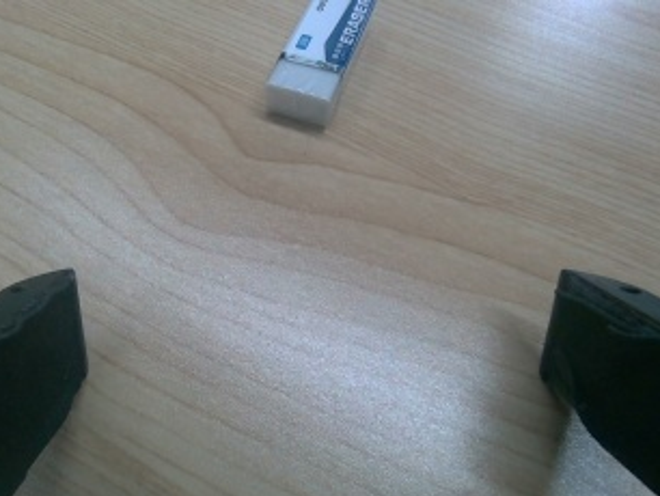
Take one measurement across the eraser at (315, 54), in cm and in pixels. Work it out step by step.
Physical size ≈ 1.8 cm
Endpoints: (286, 43), (349, 67)
Size in the image = √((349 - 286)² + (67 - 43)²) = 67 px
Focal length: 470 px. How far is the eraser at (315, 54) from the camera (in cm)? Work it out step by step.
Distance from the camera = focal length · physical size / size in the image = 470 · 1.8 / 67 = 12.6 cm
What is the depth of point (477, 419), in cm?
9.2
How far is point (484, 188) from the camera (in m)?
0.12
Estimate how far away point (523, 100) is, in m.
0.13
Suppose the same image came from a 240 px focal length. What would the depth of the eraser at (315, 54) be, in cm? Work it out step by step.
Distance from the camera = focal length · physical size / size in the image = 240 · 1.8 / 67 = 6.4 cm
